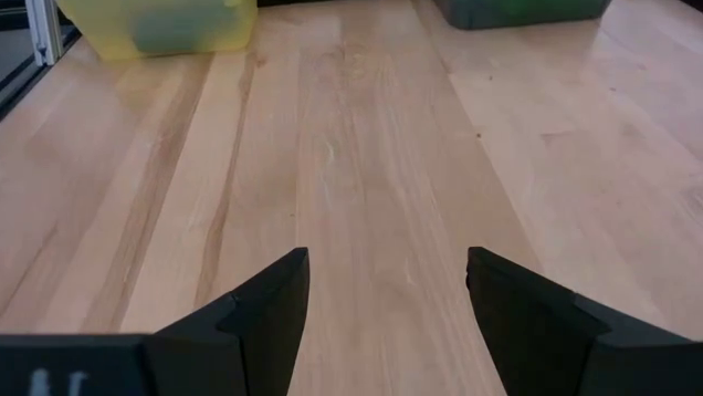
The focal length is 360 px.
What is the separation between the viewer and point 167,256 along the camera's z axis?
0.706ft

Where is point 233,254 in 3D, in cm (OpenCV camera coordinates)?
(-7.0, 3.4, 21.3)

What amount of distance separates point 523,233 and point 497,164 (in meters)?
0.060

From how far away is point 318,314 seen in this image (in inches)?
7.30

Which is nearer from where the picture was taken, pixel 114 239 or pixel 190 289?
pixel 190 289

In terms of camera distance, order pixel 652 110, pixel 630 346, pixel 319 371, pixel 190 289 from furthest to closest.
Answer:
1. pixel 652 110
2. pixel 190 289
3. pixel 319 371
4. pixel 630 346

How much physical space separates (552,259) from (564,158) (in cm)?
8.9

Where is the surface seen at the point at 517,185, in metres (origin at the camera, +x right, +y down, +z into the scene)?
(0.110, -0.008, 0.236)

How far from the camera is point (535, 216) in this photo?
219 mm

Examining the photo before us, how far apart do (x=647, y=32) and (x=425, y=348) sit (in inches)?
16.01

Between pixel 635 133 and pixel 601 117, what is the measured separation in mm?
25

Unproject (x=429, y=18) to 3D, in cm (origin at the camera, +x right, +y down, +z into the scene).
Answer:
(9.0, -20.8, 41.3)

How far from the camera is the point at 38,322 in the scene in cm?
19.1

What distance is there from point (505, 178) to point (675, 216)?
9.8 cm

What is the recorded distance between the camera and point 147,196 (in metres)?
0.250

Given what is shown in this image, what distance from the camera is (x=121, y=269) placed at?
21.1 cm

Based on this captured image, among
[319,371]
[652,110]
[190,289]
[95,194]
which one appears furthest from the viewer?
[652,110]

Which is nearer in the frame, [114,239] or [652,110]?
[114,239]

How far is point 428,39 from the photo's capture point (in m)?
0.381

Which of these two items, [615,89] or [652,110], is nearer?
[652,110]

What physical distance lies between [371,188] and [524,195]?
99mm

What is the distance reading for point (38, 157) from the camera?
286 millimetres

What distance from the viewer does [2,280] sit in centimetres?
21.0
